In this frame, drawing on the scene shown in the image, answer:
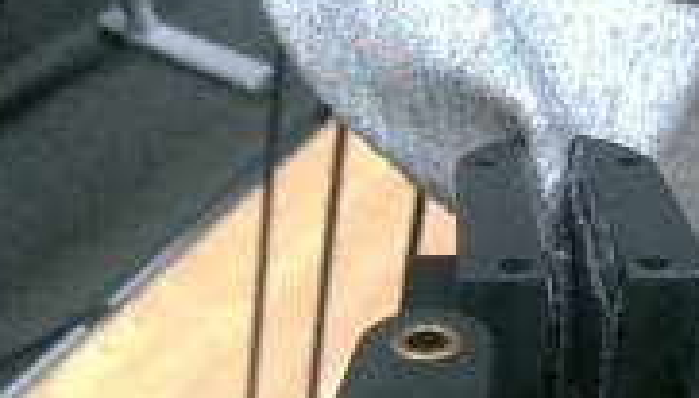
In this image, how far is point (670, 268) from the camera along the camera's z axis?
0.261 feet

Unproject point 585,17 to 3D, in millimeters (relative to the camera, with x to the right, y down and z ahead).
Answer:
(40, -31, 138)

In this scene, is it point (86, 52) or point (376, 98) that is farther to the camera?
point (86, 52)

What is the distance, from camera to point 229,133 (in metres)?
1.62

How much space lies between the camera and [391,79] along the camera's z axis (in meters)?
0.13

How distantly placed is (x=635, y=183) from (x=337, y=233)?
1.174 ft

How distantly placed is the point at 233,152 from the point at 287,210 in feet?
3.69

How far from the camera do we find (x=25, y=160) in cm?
169.9

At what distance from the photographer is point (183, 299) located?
17.39 inches

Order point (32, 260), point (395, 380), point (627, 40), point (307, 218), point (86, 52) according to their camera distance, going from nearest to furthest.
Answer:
point (395, 380) < point (627, 40) < point (307, 218) < point (32, 260) < point (86, 52)

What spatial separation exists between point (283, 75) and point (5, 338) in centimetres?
67.6

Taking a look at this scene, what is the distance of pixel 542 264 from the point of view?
8.4 cm

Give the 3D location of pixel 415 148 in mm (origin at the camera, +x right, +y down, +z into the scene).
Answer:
(11, -8, 137)

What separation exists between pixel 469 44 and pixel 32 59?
1977mm

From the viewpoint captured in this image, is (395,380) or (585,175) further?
(585,175)

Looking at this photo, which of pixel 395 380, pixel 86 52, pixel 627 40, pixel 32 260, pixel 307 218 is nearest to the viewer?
pixel 395 380

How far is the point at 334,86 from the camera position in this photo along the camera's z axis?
143 mm

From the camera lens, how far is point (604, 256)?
0.09m

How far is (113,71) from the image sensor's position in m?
1.86

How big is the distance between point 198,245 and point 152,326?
5.3 cm

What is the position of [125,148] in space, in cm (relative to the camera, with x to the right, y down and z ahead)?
(-40.6, -9.2, 166.0)

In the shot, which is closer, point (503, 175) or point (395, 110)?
point (503, 175)
